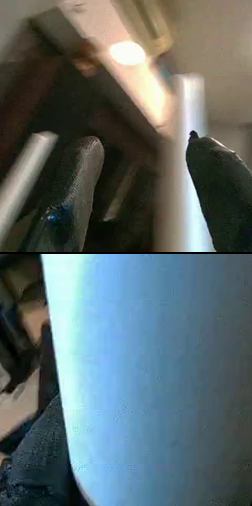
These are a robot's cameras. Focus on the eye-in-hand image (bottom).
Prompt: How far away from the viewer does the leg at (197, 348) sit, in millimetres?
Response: I'd say 46 mm.

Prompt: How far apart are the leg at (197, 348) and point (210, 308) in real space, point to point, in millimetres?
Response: Looks like 6 mm.

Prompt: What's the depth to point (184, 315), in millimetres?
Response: The depth is 44 mm.

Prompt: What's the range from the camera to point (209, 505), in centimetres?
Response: 6.3 cm, roughly.

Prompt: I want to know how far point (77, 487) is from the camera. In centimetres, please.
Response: Roughly 6.9 cm from the viewpoint.

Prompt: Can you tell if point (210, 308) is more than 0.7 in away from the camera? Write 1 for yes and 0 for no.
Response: 1

